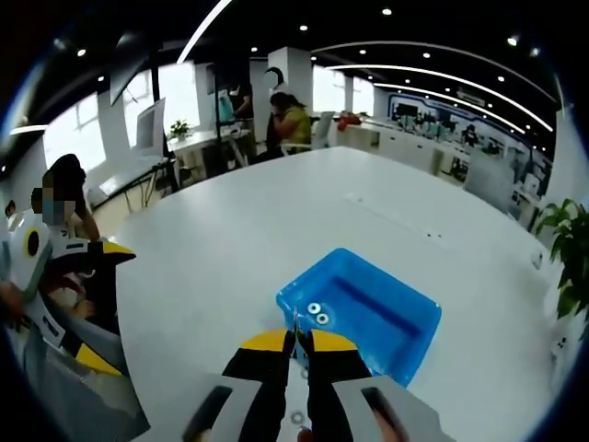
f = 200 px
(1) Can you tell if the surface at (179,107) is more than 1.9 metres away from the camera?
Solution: Yes.
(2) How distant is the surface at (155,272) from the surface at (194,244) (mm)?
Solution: 100
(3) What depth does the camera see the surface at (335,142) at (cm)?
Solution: 277.2
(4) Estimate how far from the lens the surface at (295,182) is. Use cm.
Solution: 58.8
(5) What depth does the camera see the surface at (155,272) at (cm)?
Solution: 29.1
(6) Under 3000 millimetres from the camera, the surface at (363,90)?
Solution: No.
